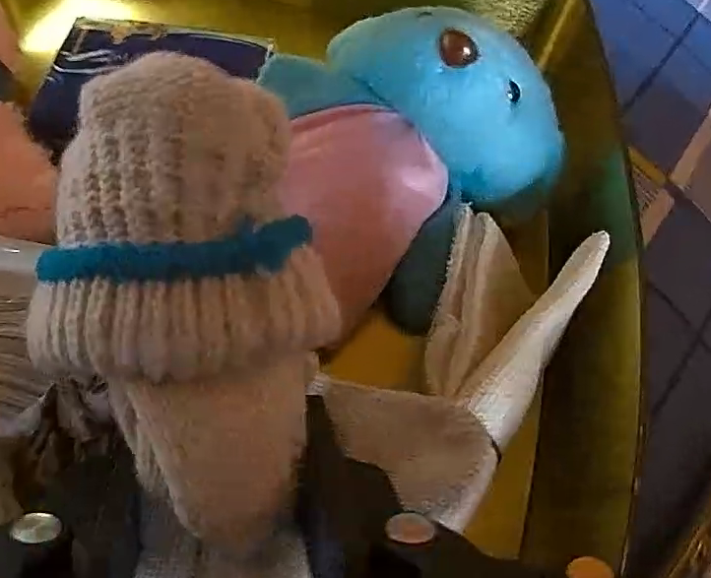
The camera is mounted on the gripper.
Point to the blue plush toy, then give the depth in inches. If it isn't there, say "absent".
(452, 104), 6 in
